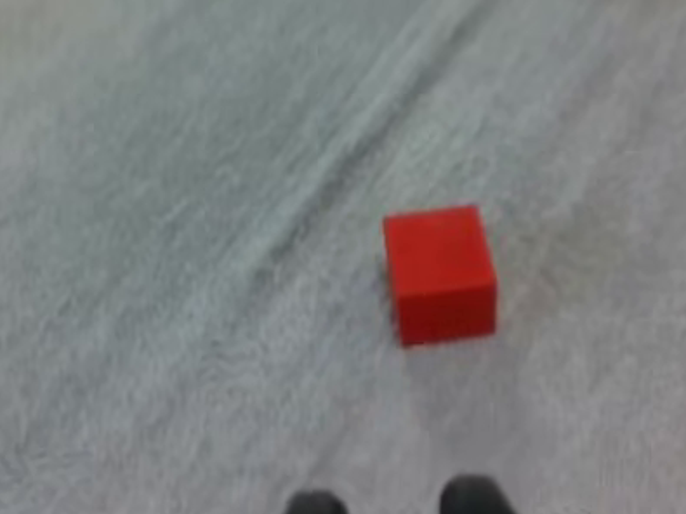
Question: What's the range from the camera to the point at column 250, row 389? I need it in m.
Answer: 0.377

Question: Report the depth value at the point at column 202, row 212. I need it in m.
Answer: 0.431

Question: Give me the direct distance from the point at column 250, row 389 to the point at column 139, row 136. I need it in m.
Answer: 0.144

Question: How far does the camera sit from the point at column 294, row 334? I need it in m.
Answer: 0.384

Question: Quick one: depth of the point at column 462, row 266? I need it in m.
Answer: 0.343

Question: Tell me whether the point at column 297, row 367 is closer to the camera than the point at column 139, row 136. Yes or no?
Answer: Yes

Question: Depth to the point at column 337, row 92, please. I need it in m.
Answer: 0.463

